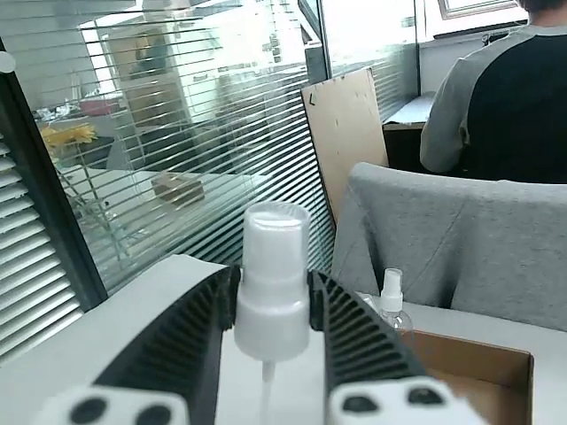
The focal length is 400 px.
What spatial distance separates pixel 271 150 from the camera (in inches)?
44.84

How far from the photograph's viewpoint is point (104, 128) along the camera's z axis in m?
0.768

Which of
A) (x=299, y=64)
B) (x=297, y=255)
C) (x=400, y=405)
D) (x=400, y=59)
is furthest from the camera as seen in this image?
(x=400, y=59)

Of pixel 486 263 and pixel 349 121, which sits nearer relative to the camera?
pixel 486 263

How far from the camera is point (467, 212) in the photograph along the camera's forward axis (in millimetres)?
474

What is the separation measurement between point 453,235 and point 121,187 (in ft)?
2.057

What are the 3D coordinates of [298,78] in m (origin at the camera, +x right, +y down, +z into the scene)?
(0.024, -0.409, 1.214)

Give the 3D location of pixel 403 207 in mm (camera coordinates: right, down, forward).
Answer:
(150, -7, 530)

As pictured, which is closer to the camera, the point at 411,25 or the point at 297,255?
the point at 297,255

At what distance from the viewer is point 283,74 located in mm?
1160

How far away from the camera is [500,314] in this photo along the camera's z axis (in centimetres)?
52.1

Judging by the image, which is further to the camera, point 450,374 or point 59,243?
point 59,243

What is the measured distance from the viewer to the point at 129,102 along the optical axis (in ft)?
2.642

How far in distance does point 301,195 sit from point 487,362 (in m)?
0.865

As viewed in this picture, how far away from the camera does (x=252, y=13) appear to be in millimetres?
1041

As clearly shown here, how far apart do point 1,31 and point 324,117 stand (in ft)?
2.524

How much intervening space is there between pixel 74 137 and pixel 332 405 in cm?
78.3

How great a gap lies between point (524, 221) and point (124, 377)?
46.5 cm

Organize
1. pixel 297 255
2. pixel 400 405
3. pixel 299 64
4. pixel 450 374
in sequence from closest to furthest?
pixel 400 405
pixel 297 255
pixel 450 374
pixel 299 64

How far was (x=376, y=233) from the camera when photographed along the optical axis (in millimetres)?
603

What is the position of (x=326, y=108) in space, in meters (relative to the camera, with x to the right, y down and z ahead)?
(0.105, -0.304, 1.161)

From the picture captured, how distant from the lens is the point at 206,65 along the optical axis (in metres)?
0.943

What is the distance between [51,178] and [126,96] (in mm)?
227
